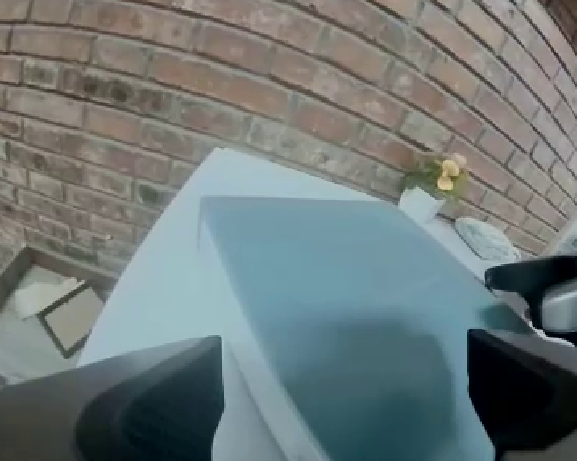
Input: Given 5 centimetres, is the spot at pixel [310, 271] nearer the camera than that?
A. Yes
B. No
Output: B. No
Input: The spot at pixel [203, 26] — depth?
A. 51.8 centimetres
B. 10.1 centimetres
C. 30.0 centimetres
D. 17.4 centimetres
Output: C. 30.0 centimetres
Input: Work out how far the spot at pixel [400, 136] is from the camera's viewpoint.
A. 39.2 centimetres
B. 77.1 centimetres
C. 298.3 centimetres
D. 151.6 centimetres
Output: A. 39.2 centimetres
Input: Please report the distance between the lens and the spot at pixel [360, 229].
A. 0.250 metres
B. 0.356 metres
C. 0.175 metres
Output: C. 0.175 metres
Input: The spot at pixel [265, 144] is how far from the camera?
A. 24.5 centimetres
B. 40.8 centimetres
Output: B. 40.8 centimetres
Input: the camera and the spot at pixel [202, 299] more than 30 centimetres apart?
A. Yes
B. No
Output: B. No
